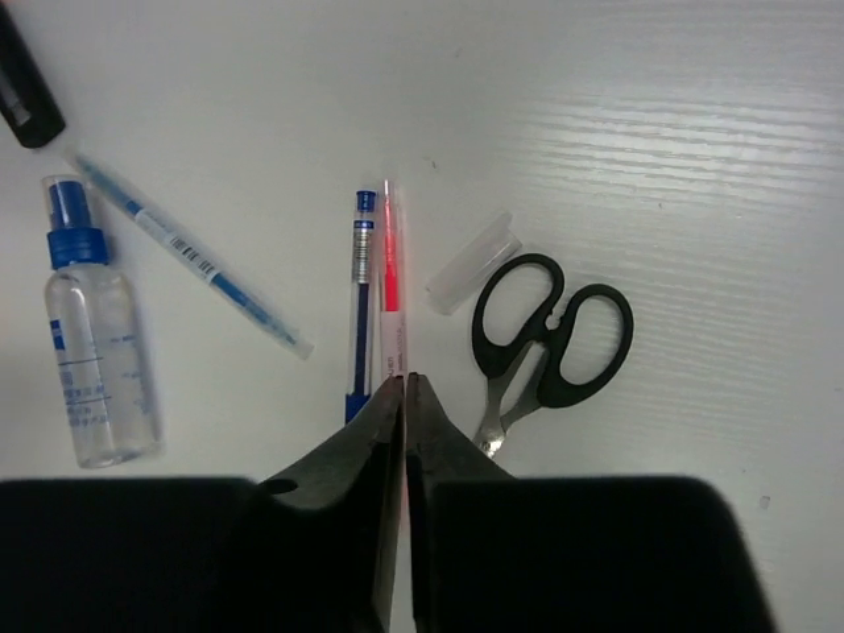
the red pen located at [393, 335] fingertip range (cm): 6.5
the blue pen located at [150, 218] forward separation from the gripper tips along the tool axis (cm): 10.9
hand lateral shift for the blue pen located at [150, 218] (cm): left by 12.0
